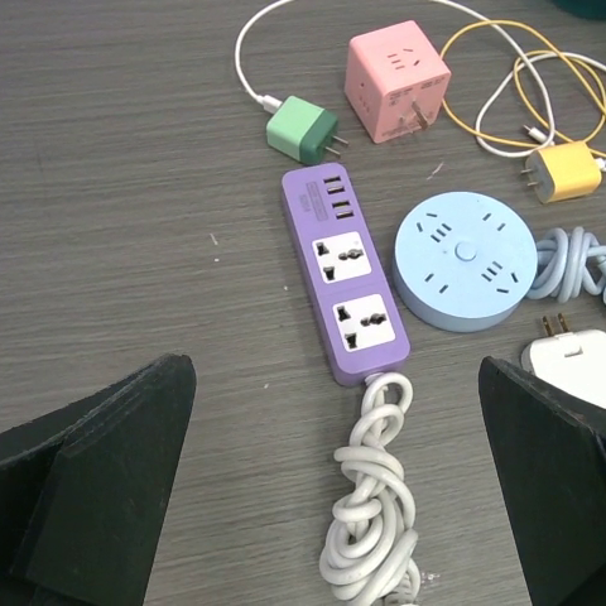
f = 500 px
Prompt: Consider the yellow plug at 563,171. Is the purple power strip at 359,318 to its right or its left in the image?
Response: left

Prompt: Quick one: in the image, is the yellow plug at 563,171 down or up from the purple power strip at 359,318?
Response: up

